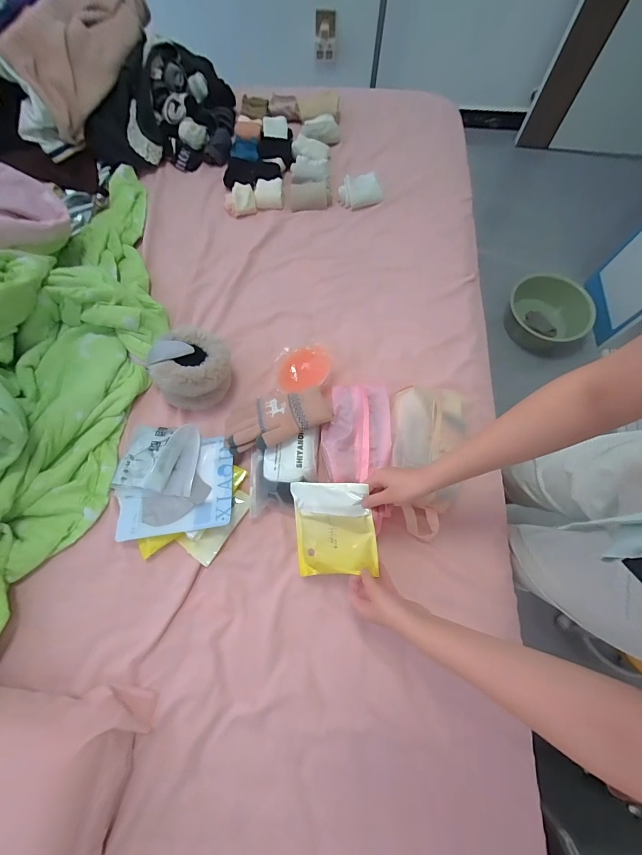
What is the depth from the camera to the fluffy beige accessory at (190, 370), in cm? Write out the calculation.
Opposite edges: (147, 369), (233, 369)
Real size across the view ≈ 16.3 cm
Apparent size = 233 − 147 = 86 px
Focal length ≈ 350 px
Distance from the camera = focal length × real size / apparent size = 350 × 16.3 / 86 = 66.3 cm
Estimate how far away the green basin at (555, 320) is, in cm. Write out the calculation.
Opposite edges: (504, 315), (596, 315)
Real size across the view ≈ 35.7 cm
Apparent size = 596 − 504 = 92 px
Distance from the camera = focal length × real size / apparent size = 350 × 35.7 / 92 = 135.8 cm
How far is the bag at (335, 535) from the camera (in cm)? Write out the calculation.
Opposite edges: (335, 483), (335, 574)
Real size across the view ≈ 14.5 cm
Apparent size = 574 − 483 = 91 px
Distance from the camera = focal length × real size / apparent size = 350 × 14.5 / 91 = 55.8 cm
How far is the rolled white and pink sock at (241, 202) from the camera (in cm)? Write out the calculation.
Opposite edges: (237, 182), (237, 218)
Real size across the view ≈ 8.8 cm
Apparent size = 218 − 182 = 36 px
Distance from the camera = focal length × real size / apparent size = 350 × 8.8 / 36 = 85.6 cm
